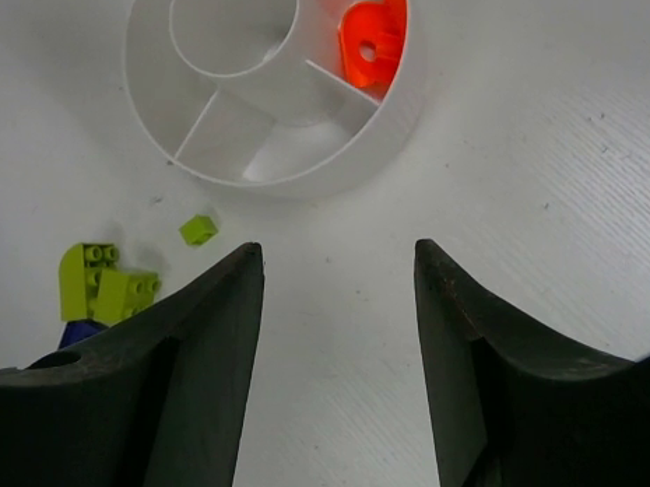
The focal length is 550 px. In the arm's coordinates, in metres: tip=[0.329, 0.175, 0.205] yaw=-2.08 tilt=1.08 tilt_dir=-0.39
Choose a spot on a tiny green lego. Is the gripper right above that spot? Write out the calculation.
Tiny green lego: pixel (197, 230)
Spot straight below the gripper: (422, 270)
Gap right in the picture ≈ -0.138 m
Gap up in the picture ≈ 0.027 m
Picture right, in the arm's axes = (cos(yaw), sin(yaw)) = (cos(-2.08), sin(-2.08)) = (-0.487, -0.873)
Picture up, in the arm's axes = (-sin(yaw), cos(yaw)) = (0.873, -0.487)
Move = gap right × picture right + gap up × picture up = -0.138 × (-0.487, -0.873) + 0.027 × (0.873, -0.487) = (0.091, 0.107) m
Target = tip + move = (0.329, 0.175) + (0.091, 0.107) = (0.420, 0.282) m
Length of the move = √(0.091² + 0.107²) = 0.140 m
Lined up (within 0.02 m)? 0.140 ≥ 0.02, so no
